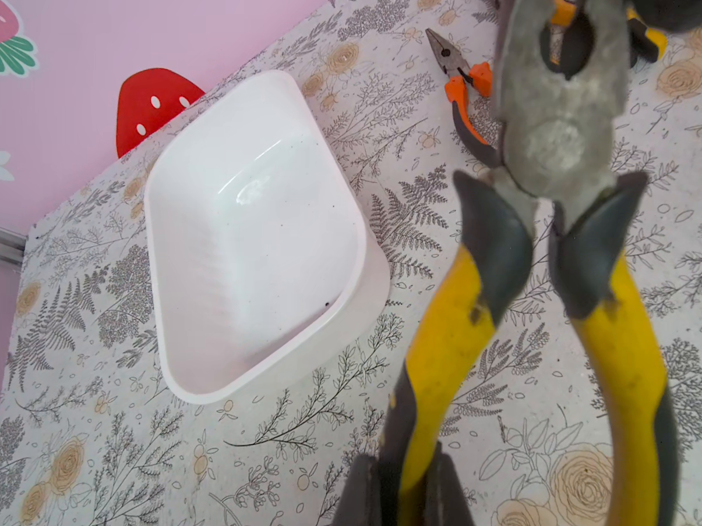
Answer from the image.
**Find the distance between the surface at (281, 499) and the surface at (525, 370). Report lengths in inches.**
6.9 inches

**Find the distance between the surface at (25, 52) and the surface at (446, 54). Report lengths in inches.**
17.8 inches

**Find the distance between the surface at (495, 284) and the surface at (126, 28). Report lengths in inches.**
21.4 inches

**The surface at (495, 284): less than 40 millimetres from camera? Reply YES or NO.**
NO

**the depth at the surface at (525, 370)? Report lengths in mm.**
212 millimetres

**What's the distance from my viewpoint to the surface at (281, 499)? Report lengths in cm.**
26.9 centimetres

